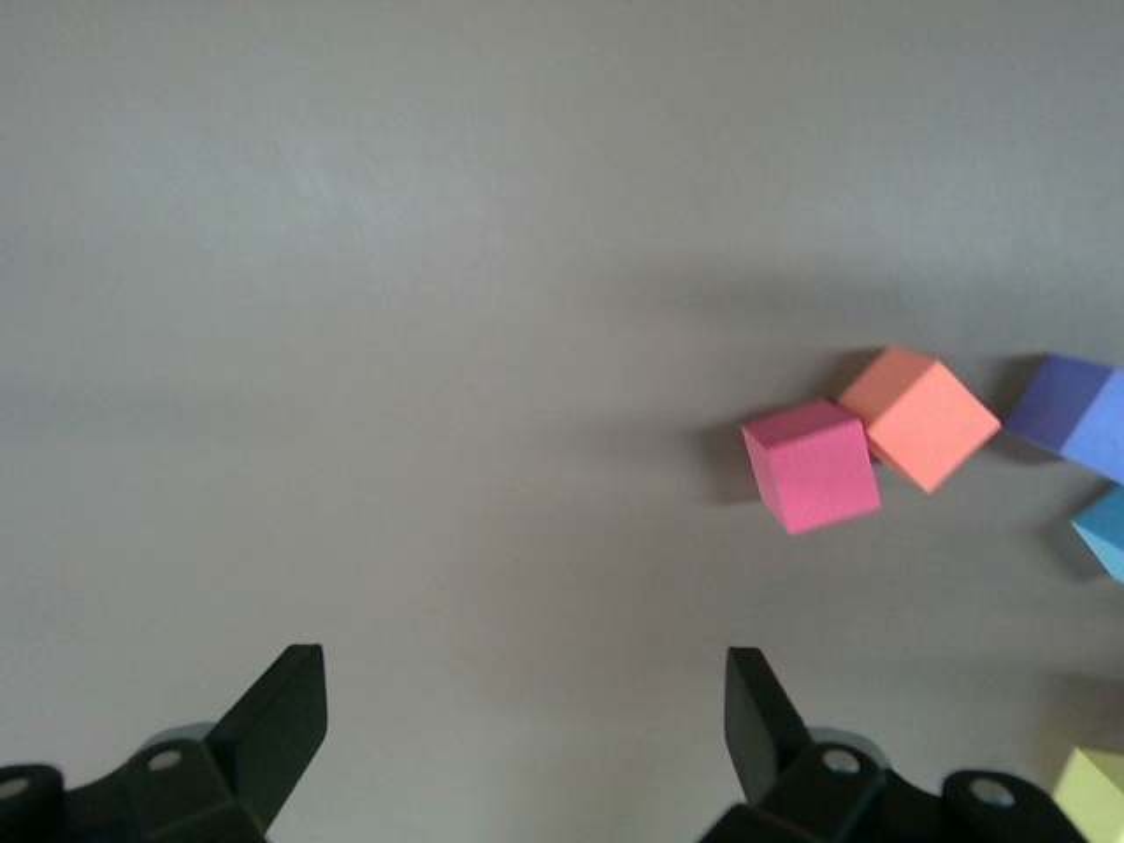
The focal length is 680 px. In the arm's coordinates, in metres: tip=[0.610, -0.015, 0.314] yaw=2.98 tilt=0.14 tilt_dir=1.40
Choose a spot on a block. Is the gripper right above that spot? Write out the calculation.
Block: pixel (810, 457)
Spot straight below the gripper: (553, 415)
Error right in the picture ≈ 0.161 m
Error up in the picture ≈ -0.016 m
Picture right, in the arm's axes = (cos(yaw), sin(yaw)) = (cos(2.98), sin(2.98)) = (-0.987, 0.161)
Picture up, in the arm's axes = (-sin(yaw), cos(yaw)) = (-0.161, -0.987)
Move = error right · picture right + error up · picture up = 0.161 · (-0.987, 0.161) + (-0.016) · (-0.161, -0.987) = (-0.156, 0.042) m
New position = tip + move = (0.610, -0.015) + (-0.156, 0.042) = (0.454, 0.027) m
Length of the move = √((-0.156)² + 0.042²) = 0.162 m
Lined up (within 0.02 m)? 0.162 ≥ 0.02, so no
